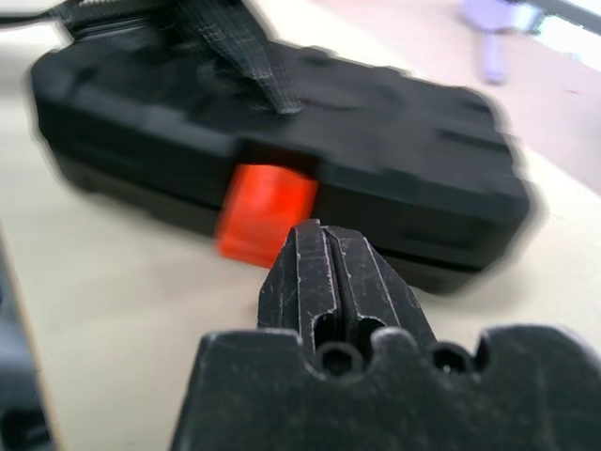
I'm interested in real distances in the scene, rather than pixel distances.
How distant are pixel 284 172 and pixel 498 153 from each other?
99 mm

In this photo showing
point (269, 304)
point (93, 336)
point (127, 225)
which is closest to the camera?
point (269, 304)

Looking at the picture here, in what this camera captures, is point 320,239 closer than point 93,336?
Yes

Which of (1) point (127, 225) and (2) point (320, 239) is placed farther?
(1) point (127, 225)

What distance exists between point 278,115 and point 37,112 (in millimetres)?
101

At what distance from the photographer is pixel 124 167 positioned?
15.8 centimetres

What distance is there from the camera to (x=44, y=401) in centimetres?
12.8

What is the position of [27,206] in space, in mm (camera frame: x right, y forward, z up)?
(-131, 178, 8)

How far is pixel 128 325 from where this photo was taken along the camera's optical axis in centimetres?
15.0

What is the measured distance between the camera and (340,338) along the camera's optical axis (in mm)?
67

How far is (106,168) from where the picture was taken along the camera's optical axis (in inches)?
6.33

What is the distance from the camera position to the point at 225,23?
0.151 metres

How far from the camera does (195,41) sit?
6.57 inches

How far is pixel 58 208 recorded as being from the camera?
18.2 cm

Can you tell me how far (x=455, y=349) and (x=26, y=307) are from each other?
0.161 m

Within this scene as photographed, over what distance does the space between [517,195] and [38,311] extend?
0.646 ft

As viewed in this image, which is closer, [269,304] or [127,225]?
[269,304]

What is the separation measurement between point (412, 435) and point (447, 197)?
0.112 meters

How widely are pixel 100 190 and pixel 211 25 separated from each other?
93mm

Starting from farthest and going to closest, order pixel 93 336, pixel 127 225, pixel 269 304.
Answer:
pixel 127 225
pixel 93 336
pixel 269 304

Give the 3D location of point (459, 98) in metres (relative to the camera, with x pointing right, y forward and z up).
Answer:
(0.091, 0.204, 0.069)

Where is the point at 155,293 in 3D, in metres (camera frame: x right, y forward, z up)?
(-0.061, 0.161, -0.031)

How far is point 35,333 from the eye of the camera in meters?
0.142
